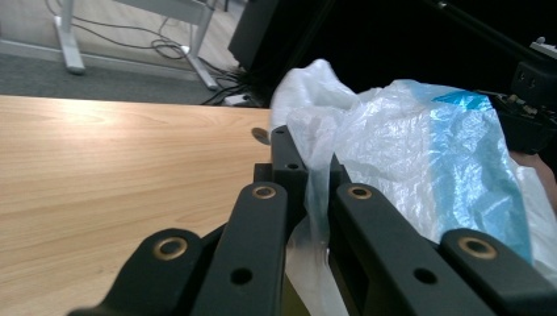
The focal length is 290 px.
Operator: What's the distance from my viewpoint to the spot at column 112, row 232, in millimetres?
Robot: 267
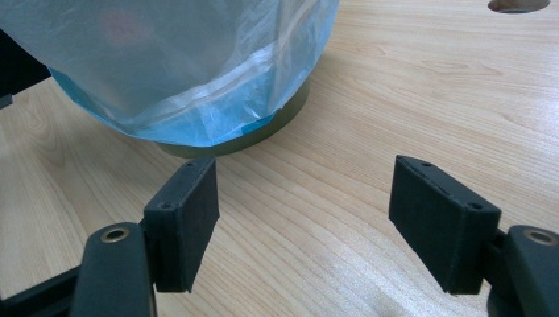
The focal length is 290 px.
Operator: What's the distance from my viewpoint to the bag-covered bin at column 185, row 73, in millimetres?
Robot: 181
